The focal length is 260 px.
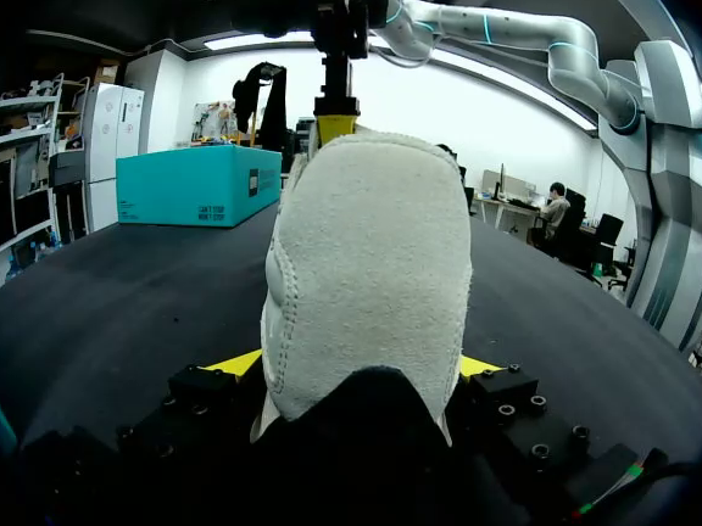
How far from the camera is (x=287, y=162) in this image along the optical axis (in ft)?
8.381

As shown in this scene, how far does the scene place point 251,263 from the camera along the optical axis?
27.6cm

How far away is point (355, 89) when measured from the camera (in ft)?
8.698

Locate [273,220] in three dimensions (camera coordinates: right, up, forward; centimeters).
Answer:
(-15.0, 8.1, 47.8)

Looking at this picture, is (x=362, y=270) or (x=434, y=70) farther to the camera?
(x=434, y=70)

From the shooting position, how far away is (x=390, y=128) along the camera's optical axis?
9.304 feet

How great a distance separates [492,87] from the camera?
2594 mm

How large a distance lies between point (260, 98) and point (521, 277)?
3.097m

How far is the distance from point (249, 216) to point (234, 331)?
14.36 inches

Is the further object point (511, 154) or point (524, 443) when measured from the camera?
point (511, 154)

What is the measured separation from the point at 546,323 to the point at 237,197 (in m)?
0.478

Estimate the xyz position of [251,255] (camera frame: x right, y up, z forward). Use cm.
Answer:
(-12.2, 0.9, 29.9)

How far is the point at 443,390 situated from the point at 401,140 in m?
0.080

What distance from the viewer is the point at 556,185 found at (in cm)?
244.1

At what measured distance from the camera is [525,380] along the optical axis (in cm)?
6.5

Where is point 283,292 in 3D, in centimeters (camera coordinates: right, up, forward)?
(-2.0, -0.9, 7.3)

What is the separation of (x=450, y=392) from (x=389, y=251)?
5.1 cm

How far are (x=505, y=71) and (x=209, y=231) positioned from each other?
372.5 centimetres

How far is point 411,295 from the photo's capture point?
69 mm

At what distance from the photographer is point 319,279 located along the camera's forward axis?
0.233 ft

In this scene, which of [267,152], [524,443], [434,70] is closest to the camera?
[524,443]

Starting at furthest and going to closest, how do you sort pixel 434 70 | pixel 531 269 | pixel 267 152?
pixel 434 70
pixel 267 152
pixel 531 269

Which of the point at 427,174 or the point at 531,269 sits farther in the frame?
the point at 531,269
